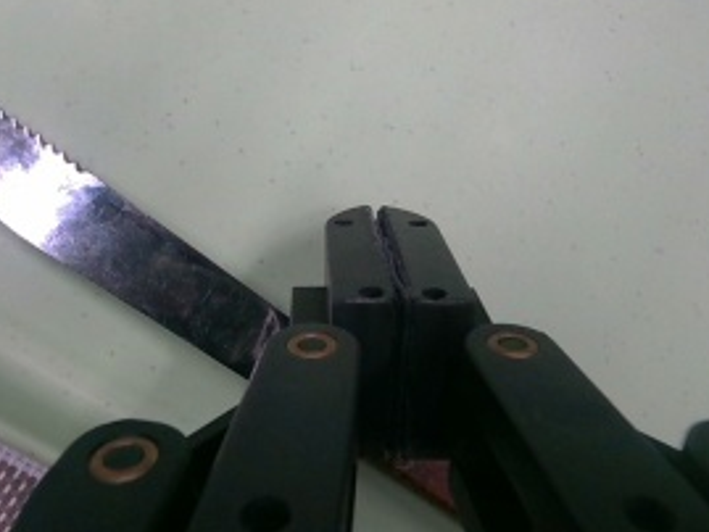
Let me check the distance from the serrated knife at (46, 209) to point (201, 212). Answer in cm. 2.7 cm or so.
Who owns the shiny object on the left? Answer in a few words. Can't tell from the photo.
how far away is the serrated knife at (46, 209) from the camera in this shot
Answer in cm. Depth: 9.8 cm.
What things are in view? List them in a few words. Black gripper, serrated knife, pale surface, patterned item at the corner
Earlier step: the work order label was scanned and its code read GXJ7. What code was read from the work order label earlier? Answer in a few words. GXJ7
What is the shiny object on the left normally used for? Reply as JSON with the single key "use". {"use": "cutting"}
